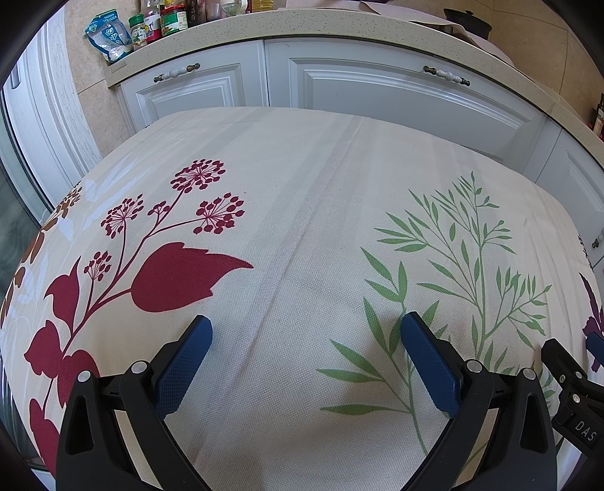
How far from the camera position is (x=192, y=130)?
264mm

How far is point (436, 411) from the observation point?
7.9 centimetres

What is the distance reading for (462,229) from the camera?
14.9 centimetres

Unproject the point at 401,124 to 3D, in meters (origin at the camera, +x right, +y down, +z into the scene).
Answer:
(0.224, -0.301, 0.448)

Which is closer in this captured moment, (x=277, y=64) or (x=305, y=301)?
(x=305, y=301)

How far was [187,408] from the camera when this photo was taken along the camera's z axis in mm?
82

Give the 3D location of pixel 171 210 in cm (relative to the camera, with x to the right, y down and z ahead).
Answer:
(-10.8, -3.5, 16.3)

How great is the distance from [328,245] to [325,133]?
159mm

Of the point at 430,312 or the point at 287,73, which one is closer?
the point at 430,312

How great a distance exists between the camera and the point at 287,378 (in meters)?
0.094

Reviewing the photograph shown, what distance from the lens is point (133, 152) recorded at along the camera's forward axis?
24.5 cm

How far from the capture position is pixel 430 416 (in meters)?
0.078

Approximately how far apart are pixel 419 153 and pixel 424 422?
0.243m

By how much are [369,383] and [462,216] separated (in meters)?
0.150

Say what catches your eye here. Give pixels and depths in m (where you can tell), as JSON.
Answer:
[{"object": "table", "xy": [302, 159], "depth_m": 0.199}, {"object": "bag", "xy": [110, 36]}]

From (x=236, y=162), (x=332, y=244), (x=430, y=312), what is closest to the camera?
(x=430, y=312)

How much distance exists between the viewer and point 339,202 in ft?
0.534

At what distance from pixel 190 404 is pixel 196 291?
0.208 ft
